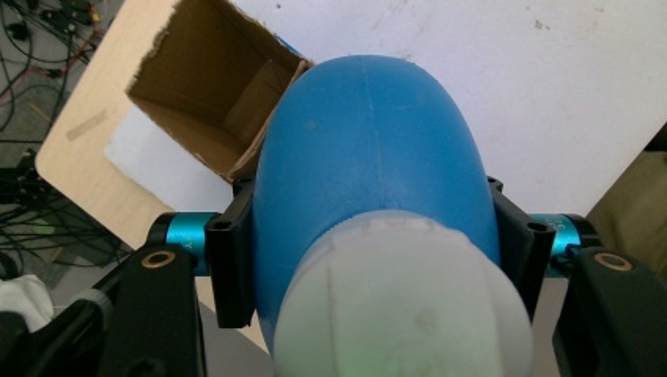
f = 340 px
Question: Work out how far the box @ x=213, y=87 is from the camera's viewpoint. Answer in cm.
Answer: The box @ x=213, y=87 sits about 34.0 cm away.

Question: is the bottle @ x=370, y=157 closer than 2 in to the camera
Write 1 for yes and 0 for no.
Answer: 0

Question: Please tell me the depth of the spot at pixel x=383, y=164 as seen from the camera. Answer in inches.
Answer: The depth is 3.1 in.

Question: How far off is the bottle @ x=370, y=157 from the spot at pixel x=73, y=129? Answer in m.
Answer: The distance is about 0.515 m.

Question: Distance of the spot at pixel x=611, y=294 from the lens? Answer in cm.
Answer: Around 6.2 cm.

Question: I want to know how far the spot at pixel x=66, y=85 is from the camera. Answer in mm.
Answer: Estimated at 1116 mm.

